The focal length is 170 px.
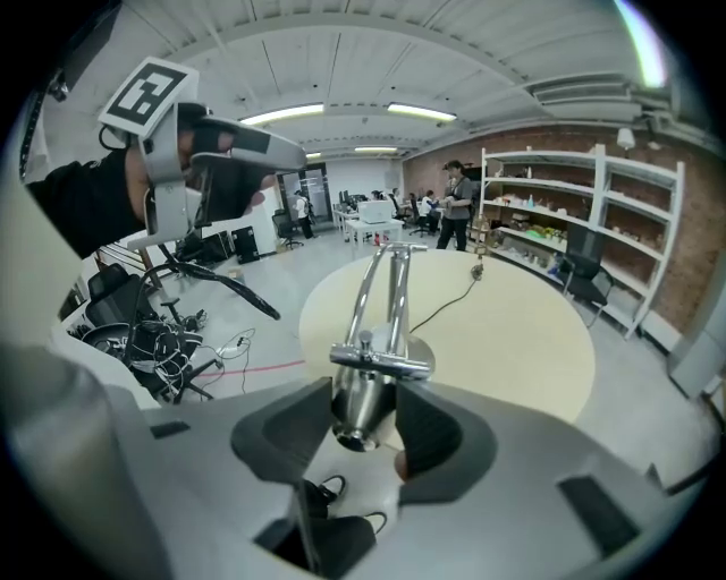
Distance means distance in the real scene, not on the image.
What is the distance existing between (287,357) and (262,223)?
3726mm

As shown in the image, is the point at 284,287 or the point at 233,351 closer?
the point at 233,351

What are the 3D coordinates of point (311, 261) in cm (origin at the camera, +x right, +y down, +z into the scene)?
(-105.0, -64.8, 330.8)

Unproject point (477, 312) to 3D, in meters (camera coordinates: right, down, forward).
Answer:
(0.327, 0.054, 0.440)

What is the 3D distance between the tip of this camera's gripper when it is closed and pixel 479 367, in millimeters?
319

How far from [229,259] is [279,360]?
328.6cm

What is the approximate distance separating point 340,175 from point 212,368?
5.64 meters

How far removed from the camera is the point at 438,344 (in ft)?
1.18

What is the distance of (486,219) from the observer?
255.5 centimetres

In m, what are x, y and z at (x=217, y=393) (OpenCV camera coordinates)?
(-1.158, 0.794, 0.986)

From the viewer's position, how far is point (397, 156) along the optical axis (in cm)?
475.5

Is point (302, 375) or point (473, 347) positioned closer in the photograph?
point (473, 347)

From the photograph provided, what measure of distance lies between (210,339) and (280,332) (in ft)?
2.99

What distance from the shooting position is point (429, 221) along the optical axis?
4.11 meters

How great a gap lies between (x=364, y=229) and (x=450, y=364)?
5.684ft

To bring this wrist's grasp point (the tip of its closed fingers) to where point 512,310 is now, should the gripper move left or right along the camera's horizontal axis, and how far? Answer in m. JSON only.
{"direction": "right", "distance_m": 0.457}

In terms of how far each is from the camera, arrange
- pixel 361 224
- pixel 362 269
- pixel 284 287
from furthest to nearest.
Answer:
pixel 284 287, pixel 361 224, pixel 362 269

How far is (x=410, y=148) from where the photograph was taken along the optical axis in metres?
4.35

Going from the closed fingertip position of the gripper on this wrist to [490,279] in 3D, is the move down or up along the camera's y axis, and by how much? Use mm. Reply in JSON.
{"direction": "up", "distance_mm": 110}

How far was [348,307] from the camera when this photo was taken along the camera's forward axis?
0.53m

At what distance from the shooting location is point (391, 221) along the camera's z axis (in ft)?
6.37

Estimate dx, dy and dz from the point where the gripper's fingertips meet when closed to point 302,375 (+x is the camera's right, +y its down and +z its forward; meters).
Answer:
(-0.461, 0.574, 1.083)

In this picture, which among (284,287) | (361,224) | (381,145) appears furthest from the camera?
(381,145)

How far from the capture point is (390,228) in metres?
1.87

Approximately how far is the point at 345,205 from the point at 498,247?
324.9cm

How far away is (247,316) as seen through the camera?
1.85 m

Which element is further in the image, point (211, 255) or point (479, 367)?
point (211, 255)
